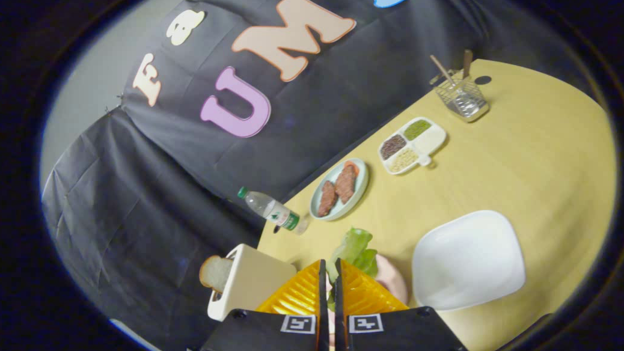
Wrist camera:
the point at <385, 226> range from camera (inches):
13.2
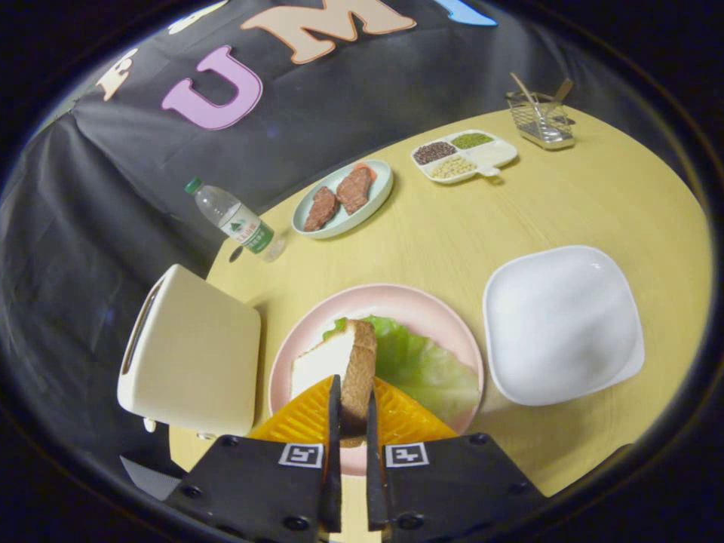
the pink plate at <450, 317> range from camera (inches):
7.4
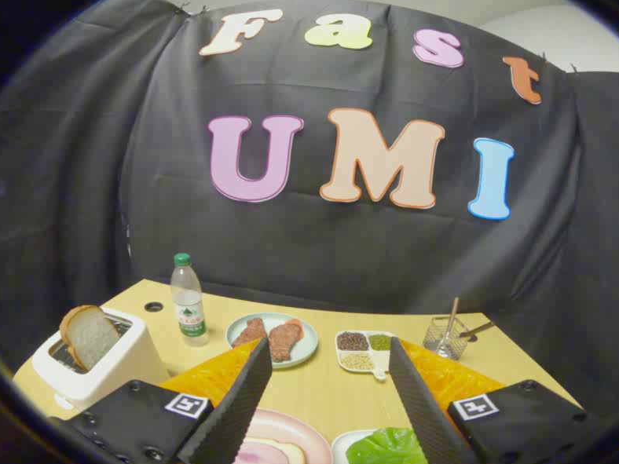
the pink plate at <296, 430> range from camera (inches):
10.5
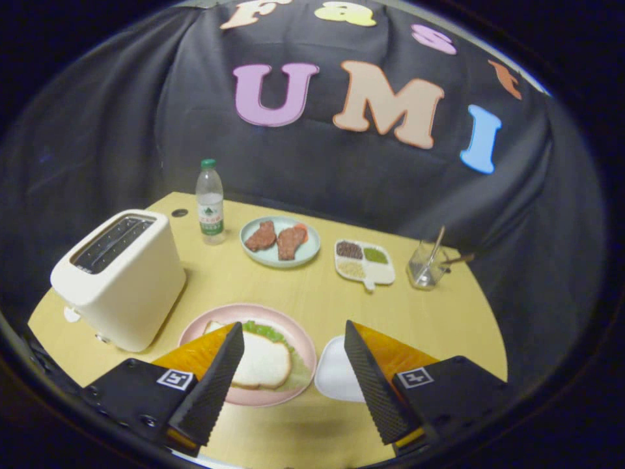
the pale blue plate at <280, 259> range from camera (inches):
19.3
